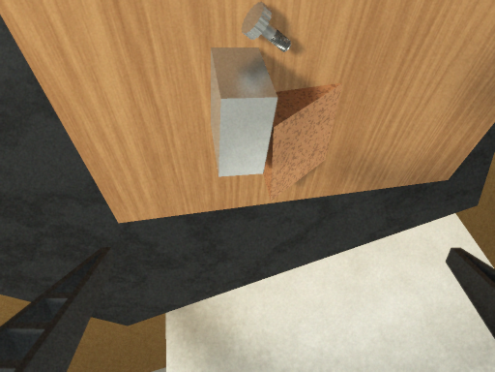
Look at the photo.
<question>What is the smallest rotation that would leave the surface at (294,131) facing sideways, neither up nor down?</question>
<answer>around 59°</answer>
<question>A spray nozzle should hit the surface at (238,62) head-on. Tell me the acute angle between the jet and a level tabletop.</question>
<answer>around 0°</answer>
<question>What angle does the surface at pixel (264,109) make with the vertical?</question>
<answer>around 90°</answer>
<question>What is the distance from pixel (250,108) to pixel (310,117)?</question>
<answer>around 7.7 cm</answer>
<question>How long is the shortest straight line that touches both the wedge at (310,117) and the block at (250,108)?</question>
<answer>around 0.6 cm</answer>
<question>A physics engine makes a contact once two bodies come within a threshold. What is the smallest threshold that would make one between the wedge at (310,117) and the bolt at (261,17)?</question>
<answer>around 3.6 cm</answer>
